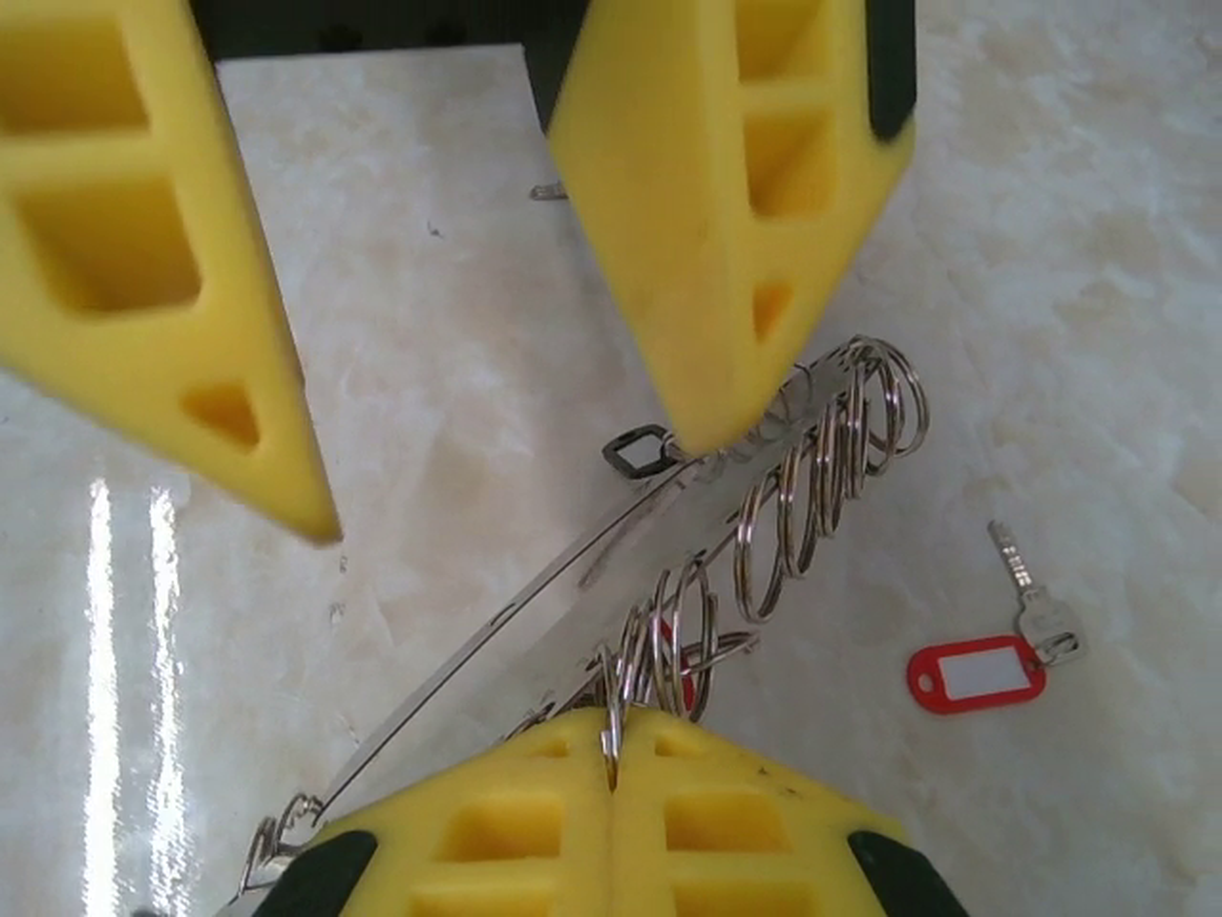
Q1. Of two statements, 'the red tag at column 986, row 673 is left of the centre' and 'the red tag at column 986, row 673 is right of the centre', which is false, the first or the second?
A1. the first

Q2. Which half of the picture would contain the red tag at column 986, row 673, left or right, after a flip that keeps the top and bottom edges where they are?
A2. left

